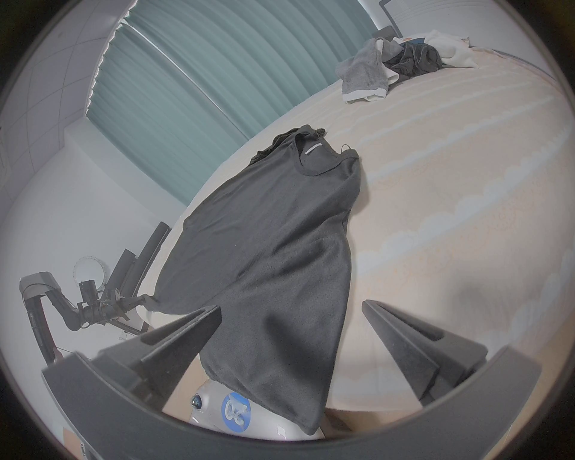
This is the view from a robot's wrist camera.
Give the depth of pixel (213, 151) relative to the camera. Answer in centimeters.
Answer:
Approx. 162.9 cm.
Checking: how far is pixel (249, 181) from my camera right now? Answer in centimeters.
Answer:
Approx. 34.4 cm.
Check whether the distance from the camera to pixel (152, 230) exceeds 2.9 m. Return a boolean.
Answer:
False
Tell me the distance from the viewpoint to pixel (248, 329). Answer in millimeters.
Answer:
Approx. 120 mm.
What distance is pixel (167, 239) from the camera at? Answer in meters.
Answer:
Approx. 0.808 m.
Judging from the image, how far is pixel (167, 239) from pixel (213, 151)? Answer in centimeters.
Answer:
Approx. 129.8 cm.
